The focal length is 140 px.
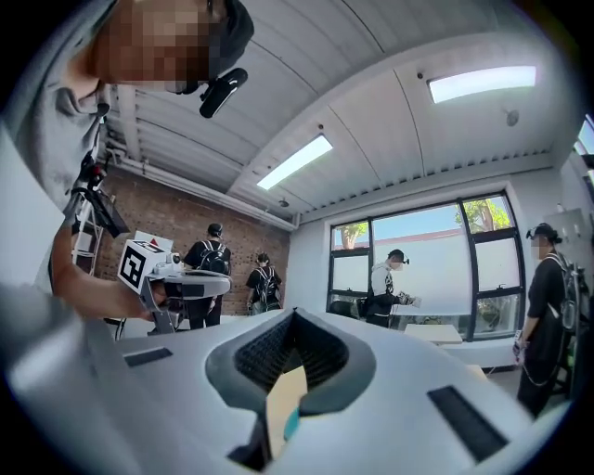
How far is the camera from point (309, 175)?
7.894ft

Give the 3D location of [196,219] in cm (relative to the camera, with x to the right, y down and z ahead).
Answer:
(-183.4, -37.5, 226.3)

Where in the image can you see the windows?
[399, 278]

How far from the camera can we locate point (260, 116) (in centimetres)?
142.1

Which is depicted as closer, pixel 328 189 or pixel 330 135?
pixel 330 135

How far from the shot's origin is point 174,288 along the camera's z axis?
158 mm

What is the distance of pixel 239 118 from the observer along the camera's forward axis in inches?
56.81

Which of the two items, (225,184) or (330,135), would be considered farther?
(225,184)

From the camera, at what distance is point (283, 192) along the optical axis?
9.401 feet

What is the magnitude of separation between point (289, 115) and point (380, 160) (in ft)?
4.928

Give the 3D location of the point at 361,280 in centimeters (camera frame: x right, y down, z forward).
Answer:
(108.9, 68.2, 217.1)

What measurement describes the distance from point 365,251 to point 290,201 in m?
1.821

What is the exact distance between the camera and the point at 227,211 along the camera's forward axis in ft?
8.881

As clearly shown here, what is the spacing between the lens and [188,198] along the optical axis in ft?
7.203

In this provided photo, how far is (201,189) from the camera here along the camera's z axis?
2.161 m

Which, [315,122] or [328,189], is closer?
[315,122]

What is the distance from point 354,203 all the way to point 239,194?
2.340 metres

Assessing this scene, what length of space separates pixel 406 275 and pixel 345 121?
7.565 feet
